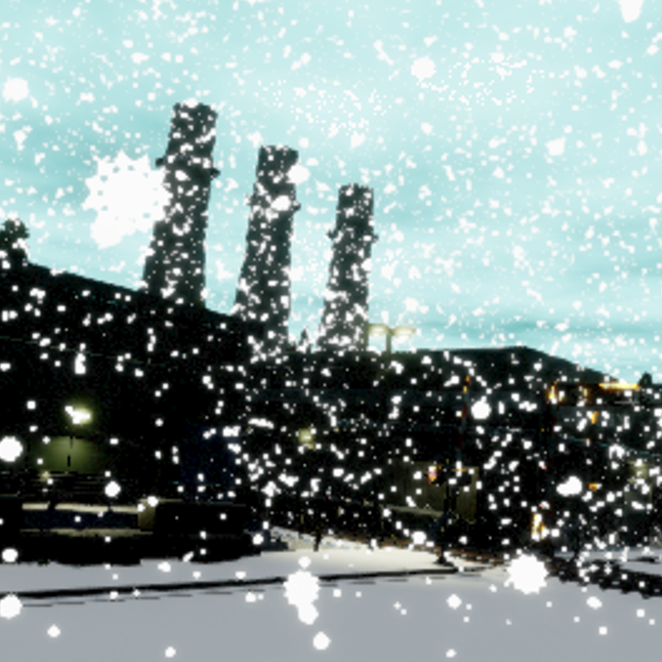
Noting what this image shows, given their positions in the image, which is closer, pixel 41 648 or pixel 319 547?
pixel 41 648

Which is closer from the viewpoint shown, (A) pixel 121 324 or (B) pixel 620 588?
(B) pixel 620 588

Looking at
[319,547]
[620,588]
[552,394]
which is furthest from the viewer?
[552,394]

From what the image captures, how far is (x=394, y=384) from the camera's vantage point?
50271 millimetres

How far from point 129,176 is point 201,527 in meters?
26.9

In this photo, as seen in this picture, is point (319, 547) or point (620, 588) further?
point (319, 547)

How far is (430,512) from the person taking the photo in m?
41.1

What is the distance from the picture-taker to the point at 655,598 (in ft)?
96.2

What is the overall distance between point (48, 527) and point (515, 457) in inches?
1063

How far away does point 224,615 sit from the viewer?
1924 cm

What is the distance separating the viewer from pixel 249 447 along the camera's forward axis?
166 ft

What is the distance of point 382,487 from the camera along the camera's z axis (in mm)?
43589

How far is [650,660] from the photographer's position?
18980 mm

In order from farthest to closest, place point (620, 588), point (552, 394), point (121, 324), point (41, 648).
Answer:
point (552, 394)
point (121, 324)
point (620, 588)
point (41, 648)

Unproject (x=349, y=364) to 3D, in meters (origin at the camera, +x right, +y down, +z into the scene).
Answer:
(1.19, 2.31, 52.67)

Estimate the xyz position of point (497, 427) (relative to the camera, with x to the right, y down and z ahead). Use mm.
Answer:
(8982, 5294, 43521)

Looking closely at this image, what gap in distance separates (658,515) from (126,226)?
63.5m

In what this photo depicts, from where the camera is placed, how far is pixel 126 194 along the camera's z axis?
1.57 meters

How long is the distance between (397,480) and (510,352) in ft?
31.5

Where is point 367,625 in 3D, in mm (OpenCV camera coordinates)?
(879, 7290, 19767)

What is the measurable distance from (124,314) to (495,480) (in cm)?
2031

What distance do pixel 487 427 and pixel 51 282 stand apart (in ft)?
78.1

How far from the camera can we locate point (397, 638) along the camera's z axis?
61.2 feet
